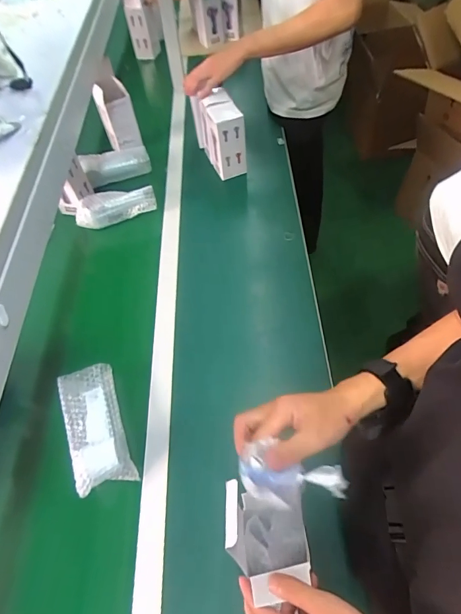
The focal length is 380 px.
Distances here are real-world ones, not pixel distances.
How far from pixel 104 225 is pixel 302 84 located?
2.147 feet

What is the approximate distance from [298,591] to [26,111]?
1.819 feet

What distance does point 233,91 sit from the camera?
3.348ft

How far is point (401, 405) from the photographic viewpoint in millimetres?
411

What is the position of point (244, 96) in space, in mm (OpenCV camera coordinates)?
(39, -576, 1046)

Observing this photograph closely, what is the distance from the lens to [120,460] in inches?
24.39

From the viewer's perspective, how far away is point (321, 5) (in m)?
0.874

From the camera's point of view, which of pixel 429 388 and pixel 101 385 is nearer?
pixel 429 388

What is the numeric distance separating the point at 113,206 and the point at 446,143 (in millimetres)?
1271

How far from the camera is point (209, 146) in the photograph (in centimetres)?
101.7

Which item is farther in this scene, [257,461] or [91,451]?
[91,451]

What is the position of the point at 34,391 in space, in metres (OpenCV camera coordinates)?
(-0.436, 0.187, 0.850)

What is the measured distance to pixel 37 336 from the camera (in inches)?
34.56

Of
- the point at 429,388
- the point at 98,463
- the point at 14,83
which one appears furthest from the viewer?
the point at 98,463

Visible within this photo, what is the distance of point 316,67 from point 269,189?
33.7 cm

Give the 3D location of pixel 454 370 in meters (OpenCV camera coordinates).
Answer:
(0.185, 0.052, 0.316)

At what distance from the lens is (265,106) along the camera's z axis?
1.081 m

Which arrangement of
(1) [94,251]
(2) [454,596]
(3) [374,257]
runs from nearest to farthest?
(2) [454,596], (1) [94,251], (3) [374,257]

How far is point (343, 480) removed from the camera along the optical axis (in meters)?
0.340

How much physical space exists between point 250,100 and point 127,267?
572 millimetres

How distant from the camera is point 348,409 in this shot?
0.385m

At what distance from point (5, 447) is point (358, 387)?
0.747 metres

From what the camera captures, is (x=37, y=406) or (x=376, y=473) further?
(x=37, y=406)
